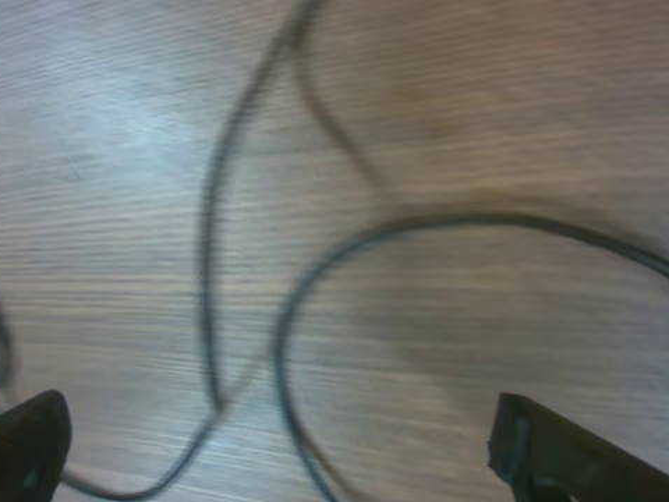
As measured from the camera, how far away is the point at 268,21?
13.4 centimetres

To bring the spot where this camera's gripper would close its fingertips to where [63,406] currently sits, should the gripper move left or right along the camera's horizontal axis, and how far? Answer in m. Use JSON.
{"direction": "left", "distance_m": 0.046}

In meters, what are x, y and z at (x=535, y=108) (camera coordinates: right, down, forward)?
(0.052, -0.037, 0.122)

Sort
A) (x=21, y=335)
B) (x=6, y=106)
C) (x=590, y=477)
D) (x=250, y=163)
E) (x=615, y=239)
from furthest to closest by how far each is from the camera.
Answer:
(x=21, y=335) > (x=6, y=106) > (x=250, y=163) > (x=615, y=239) > (x=590, y=477)

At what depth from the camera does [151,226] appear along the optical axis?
0.534 feet

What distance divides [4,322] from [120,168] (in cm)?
10.8

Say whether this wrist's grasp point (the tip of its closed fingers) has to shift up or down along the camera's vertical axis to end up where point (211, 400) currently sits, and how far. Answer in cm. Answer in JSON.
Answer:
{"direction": "down", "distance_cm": 2.5}

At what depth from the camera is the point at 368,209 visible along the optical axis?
0.140m

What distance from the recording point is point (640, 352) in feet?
0.430

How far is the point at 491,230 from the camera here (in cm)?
13.3

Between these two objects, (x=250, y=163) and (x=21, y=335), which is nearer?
(x=250, y=163)

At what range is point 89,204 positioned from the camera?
168 millimetres

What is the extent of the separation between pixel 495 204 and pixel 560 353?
1.86 inches

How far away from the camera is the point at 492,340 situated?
0.141m

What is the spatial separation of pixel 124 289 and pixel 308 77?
10.9 centimetres

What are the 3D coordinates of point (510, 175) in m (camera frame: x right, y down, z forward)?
(0.047, -0.021, 0.128)

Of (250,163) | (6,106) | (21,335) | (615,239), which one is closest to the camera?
(615,239)

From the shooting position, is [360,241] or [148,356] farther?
[148,356]

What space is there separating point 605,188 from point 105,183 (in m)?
0.162

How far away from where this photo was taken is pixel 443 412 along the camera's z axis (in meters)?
0.151

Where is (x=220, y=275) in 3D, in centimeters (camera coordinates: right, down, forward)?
(-4.1, 0.9, 16.0)

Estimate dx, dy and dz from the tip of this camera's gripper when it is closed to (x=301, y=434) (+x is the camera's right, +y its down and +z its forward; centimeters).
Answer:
(-0.2, 3.4, 7.4)

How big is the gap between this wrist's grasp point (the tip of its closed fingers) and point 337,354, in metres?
0.062

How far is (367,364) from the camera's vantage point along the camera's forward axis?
0.504 ft

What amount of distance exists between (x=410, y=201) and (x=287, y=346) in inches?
2.62

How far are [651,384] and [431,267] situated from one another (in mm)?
66

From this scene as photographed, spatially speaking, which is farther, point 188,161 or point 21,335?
point 21,335
